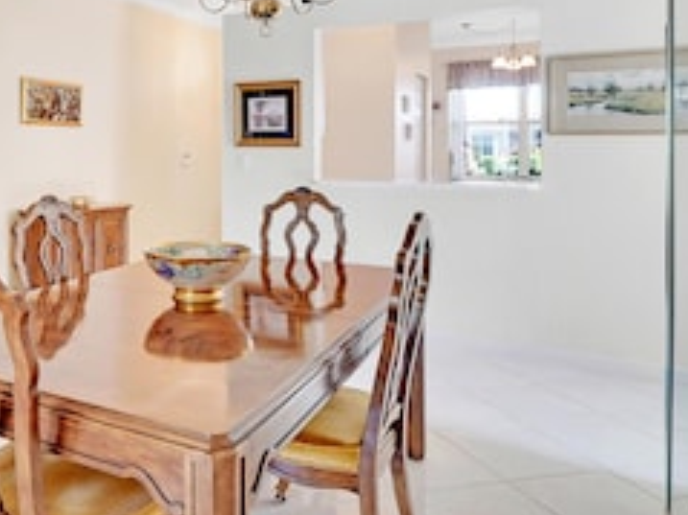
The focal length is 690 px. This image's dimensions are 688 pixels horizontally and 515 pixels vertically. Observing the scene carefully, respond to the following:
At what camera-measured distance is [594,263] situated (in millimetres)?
4530

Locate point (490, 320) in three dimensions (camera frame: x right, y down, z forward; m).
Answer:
(0.79, 0.33, 4.75)

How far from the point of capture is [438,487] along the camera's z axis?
2824 mm

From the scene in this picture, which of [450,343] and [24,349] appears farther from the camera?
[450,343]

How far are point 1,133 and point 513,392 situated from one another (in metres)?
3.41

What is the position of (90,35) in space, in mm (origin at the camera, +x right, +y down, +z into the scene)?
(-2029, -1773, 5092)

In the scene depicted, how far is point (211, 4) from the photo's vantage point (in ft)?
21.5

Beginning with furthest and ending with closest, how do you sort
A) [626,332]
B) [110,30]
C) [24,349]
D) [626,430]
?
1. [110,30]
2. [626,332]
3. [626,430]
4. [24,349]

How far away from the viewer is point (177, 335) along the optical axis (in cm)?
182

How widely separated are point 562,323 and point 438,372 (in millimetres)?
861

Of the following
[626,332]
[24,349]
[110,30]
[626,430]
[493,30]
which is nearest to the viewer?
[24,349]

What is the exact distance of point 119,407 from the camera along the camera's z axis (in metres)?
1.28

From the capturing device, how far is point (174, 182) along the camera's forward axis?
6.58m

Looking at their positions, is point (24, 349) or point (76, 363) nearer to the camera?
point (24, 349)

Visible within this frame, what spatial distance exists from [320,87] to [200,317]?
331 centimetres

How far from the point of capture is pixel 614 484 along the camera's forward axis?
9.84 ft

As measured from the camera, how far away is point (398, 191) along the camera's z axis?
15.8 ft

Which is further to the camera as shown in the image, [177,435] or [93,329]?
[93,329]

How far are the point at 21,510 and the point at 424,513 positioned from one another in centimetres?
161

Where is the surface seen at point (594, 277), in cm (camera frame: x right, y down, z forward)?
(131, 5, 453)

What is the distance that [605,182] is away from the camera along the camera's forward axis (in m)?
4.47

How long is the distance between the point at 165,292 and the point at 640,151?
10.1 ft

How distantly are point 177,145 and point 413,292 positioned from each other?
5052 mm
